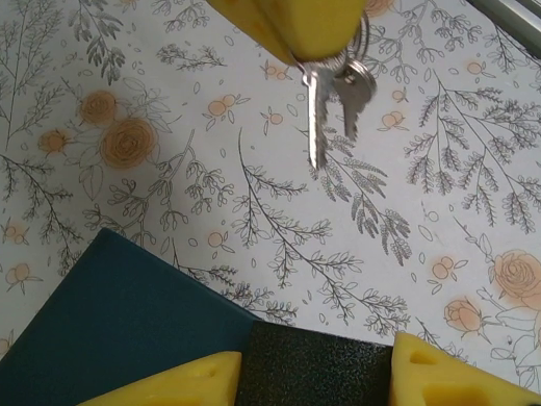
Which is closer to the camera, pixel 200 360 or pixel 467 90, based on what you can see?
pixel 200 360

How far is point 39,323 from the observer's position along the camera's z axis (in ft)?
0.36

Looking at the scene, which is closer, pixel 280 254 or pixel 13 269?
pixel 280 254

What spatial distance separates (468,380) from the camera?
0.225 ft

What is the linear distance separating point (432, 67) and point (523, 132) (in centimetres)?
7.3

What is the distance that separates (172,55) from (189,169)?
3.83 inches

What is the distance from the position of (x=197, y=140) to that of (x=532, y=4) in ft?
0.82

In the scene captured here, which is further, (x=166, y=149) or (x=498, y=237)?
(x=166, y=149)

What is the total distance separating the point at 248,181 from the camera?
257 mm

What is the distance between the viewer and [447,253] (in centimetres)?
22.0

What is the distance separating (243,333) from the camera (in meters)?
0.10

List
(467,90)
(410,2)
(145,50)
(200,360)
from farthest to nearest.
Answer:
(145,50), (410,2), (467,90), (200,360)

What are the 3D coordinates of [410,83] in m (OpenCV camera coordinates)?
(0.093, -0.079, 0.265)

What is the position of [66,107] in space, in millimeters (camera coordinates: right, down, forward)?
(-147, -69, 304)

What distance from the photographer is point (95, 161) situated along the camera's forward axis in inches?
11.09

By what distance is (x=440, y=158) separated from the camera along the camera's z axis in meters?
0.24

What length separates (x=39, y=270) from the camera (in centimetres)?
25.7

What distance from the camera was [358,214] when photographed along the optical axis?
9.32 inches

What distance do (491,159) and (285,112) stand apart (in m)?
0.13

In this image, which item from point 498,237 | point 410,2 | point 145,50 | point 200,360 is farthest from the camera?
point 145,50

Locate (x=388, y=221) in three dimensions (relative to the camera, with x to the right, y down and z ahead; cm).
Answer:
(6.9, 1.1, 23.2)

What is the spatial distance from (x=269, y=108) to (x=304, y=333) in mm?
211

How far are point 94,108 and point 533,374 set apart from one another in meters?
0.32
